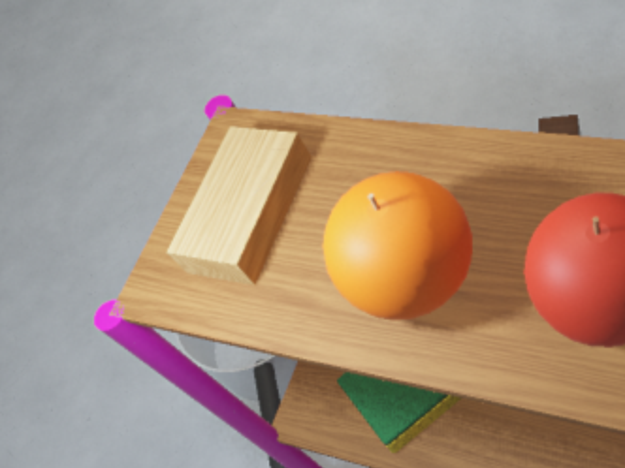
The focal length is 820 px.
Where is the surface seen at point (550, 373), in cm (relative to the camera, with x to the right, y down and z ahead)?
(11.0, 6.5, 36.8)

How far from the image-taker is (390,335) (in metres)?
0.410

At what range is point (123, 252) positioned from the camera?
115.5 centimetres

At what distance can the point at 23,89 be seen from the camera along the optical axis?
1.447 meters

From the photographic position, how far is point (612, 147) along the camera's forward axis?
41.9cm

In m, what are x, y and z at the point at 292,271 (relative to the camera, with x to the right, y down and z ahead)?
(-0.010, 0.021, 0.454)

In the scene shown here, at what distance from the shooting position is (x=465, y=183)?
44.2 centimetres

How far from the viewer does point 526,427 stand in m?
0.584

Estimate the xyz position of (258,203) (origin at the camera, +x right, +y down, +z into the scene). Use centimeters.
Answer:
(-2.9, -1.6, 45.6)

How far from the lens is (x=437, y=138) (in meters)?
0.466

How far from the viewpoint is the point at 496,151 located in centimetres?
44.6

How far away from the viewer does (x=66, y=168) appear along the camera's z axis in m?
1.295
